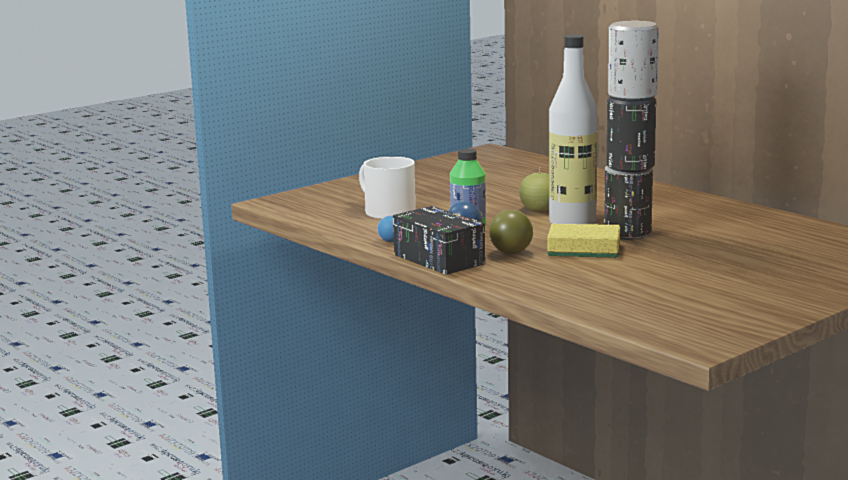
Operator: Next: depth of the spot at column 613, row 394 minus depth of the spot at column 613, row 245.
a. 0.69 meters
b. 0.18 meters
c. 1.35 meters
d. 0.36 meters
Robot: a
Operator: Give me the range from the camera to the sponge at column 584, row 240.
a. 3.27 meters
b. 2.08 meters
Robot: b
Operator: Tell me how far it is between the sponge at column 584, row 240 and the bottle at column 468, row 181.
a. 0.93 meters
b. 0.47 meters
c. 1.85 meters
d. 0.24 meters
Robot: d
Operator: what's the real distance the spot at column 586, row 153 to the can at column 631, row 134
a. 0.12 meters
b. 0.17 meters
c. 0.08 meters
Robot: a
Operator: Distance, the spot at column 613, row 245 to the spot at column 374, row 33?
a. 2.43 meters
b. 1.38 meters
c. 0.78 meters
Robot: c
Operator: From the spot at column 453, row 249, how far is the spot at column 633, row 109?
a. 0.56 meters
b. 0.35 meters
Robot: b
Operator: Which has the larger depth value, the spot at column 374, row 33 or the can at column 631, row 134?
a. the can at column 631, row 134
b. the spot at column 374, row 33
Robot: b
